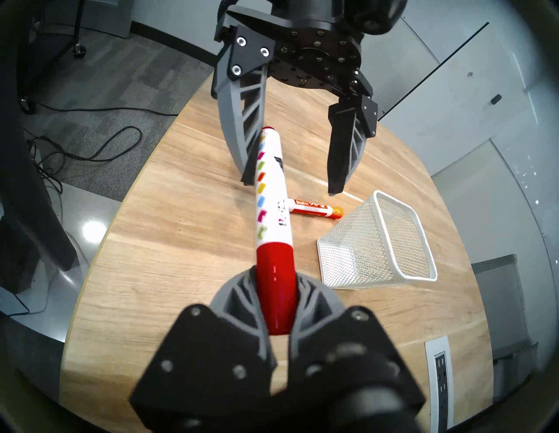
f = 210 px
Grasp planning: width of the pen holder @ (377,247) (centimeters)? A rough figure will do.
~9 centimeters.
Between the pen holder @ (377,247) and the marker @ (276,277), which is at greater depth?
The pen holder.
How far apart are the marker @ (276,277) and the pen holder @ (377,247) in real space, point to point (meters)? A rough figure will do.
~0.15 meters.
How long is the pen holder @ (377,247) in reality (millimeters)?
~136 millimeters.
